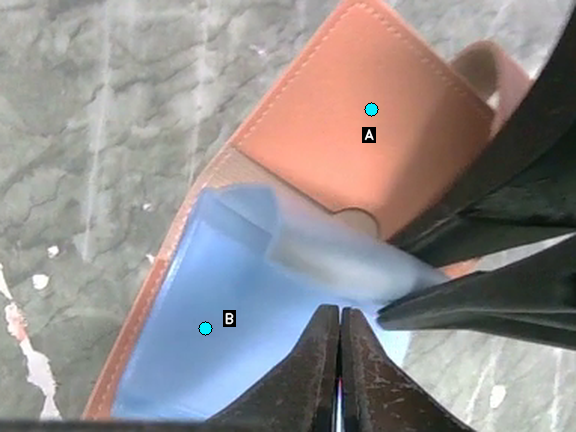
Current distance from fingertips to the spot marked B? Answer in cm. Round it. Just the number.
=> 5
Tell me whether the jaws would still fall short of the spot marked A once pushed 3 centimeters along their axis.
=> yes
